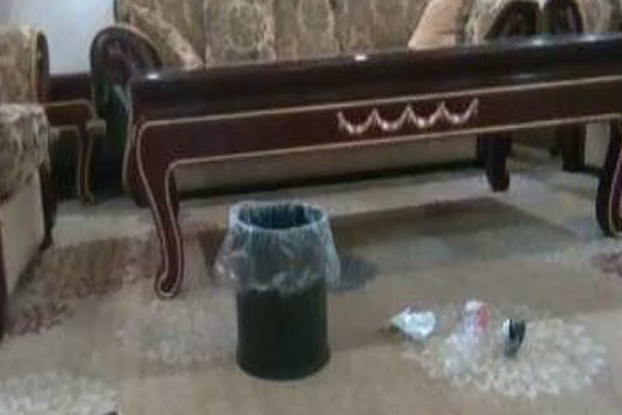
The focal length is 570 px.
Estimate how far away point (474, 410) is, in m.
1.106
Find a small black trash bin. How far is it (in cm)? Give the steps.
Location: (280, 289)
Edges: (234, 289), (330, 289)
Size in the image = 330 − 234 = 96 px
Actual size ≈ 21.2 cm
Distance = focal length × actual size / size in the image = 570 × 21.2 / 96 = 125.9 cm
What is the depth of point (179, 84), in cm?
162.6
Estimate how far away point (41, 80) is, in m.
2.202
